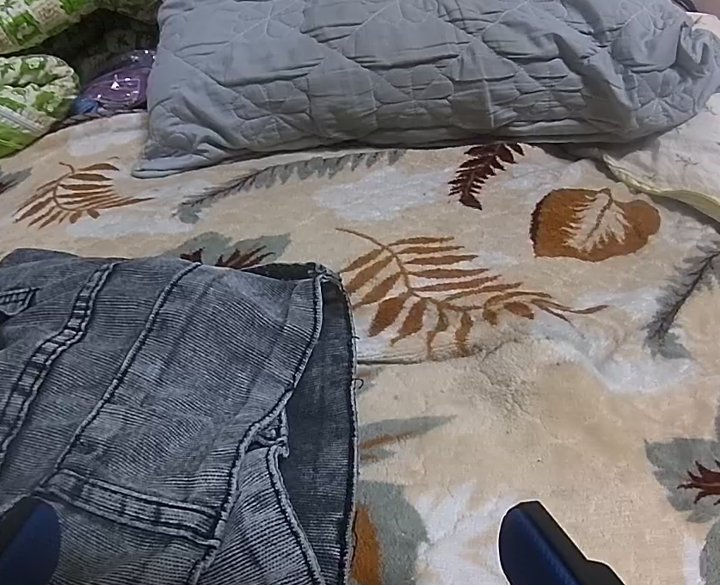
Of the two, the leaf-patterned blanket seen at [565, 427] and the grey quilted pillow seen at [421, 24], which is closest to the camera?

The leaf-patterned blanket.

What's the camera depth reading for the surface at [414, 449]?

Approximately 21.7 cm.

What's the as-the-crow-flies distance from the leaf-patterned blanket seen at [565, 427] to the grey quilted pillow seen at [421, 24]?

Approximately 39.8 cm.

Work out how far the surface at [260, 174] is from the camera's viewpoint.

Approximately 47.6 cm.

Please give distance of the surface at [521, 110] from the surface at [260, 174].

Approximately 26.0 cm.

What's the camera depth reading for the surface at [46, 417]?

Approximately 17.3 cm.

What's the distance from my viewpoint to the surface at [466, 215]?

Approximately 41.1 cm.

